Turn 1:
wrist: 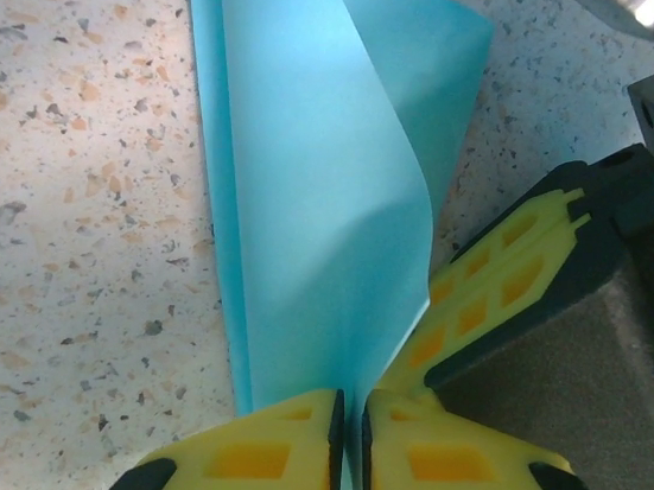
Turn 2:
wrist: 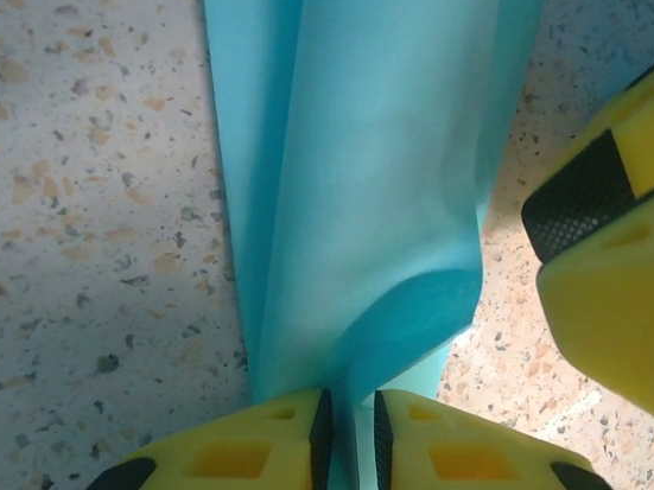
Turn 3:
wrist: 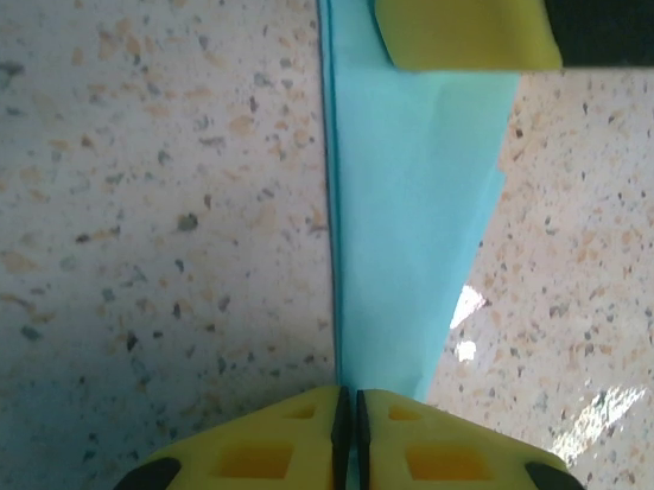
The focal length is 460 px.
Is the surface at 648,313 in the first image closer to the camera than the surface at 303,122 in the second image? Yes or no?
Yes.

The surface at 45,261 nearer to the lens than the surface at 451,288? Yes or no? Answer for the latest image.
Yes.

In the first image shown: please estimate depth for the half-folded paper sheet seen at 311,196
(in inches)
About 4.3 inches.

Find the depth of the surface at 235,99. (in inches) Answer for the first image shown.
About 4.0 inches.

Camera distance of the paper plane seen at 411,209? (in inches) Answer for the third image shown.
About 3.8 inches.

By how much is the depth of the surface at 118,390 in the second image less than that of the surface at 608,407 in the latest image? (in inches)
1.3 inches.

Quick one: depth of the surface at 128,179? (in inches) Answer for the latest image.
About 3.2 inches.

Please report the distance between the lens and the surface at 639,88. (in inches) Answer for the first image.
About 4.0 inches.

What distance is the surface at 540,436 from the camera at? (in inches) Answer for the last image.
About 4.4 inches.

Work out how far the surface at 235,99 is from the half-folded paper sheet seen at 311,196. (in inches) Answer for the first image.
About 1.1 inches.

